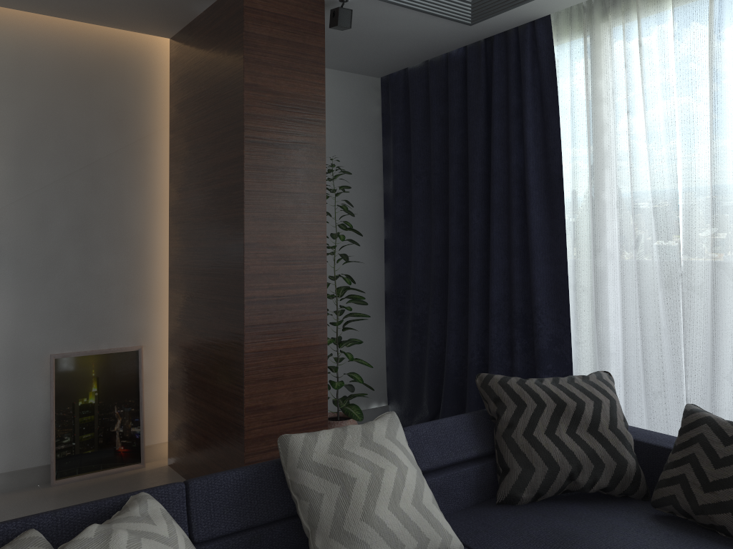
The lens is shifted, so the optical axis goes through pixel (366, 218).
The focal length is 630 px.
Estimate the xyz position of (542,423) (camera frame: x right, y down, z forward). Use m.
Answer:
(0.67, 0.78, 2.40)

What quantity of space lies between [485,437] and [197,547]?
1.19 meters

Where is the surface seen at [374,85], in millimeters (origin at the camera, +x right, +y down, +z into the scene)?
(62, -999, 4755)

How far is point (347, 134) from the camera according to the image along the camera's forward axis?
4590 millimetres

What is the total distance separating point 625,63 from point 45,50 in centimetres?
314

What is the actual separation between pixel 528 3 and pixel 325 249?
1685 mm

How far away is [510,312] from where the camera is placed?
3.76 meters

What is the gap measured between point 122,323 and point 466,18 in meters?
2.66

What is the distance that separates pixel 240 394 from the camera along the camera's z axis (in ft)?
9.63

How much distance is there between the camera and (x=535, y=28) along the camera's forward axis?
369 cm

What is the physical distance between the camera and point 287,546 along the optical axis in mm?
1891

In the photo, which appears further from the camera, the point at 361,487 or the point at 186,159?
the point at 186,159

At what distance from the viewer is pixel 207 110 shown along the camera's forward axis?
333cm

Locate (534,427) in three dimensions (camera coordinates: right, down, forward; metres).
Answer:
(0.63, 0.79, 2.39)

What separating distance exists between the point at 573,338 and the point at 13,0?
3.46m

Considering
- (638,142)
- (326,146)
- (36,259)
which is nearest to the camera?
(638,142)

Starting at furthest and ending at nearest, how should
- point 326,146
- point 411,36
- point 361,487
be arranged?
1. point 326,146
2. point 411,36
3. point 361,487

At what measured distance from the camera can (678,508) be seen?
212 cm

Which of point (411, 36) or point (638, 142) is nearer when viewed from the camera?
point (638, 142)

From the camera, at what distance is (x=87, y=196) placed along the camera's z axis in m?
3.64

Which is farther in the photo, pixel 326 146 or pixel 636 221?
pixel 326 146

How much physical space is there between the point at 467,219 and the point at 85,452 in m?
2.63

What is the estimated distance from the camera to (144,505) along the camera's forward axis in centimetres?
161
